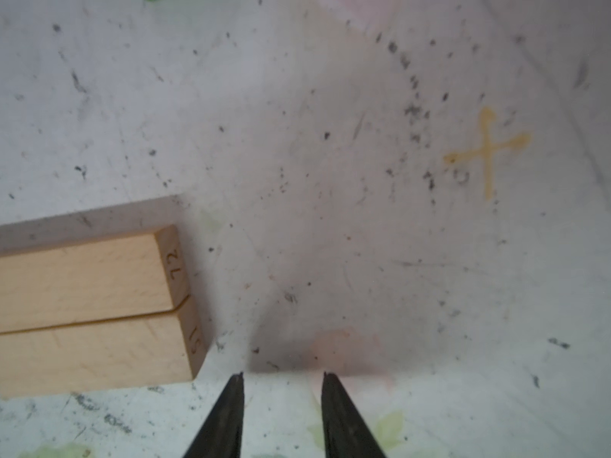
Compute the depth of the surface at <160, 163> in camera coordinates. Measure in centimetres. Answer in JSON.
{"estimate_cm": 8.5}
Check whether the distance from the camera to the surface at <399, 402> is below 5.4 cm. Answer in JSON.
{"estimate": false}
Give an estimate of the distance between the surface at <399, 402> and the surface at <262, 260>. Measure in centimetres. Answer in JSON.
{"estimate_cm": 7.9}
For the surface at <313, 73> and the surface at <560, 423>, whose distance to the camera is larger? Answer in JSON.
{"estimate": "surface at <560, 423>"}
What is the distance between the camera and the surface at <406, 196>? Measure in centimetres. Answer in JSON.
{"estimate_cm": 9.1}
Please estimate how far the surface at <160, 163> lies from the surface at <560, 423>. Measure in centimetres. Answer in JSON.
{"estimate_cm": 18.2}
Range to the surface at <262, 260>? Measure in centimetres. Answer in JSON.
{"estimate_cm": 9.2}
